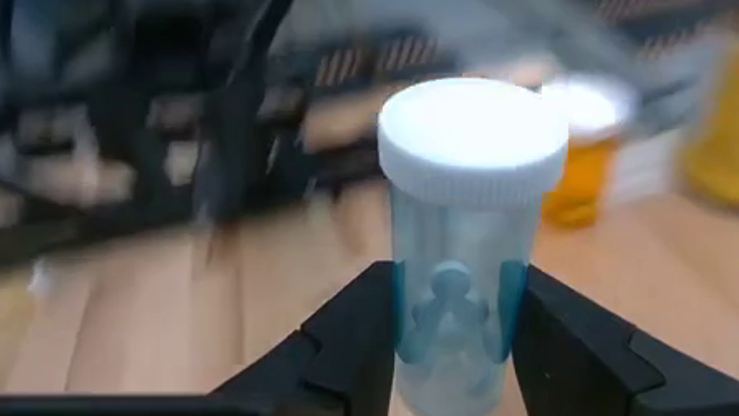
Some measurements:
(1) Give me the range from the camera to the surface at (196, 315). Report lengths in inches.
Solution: 18.4
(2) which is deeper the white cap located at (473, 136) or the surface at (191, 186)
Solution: surface at (191, 186)
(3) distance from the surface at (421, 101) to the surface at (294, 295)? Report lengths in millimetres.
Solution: 401
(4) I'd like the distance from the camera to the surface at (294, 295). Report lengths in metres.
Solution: 0.469
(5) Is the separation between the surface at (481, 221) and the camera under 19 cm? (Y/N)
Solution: Y
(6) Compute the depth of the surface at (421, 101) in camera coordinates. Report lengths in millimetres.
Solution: 86
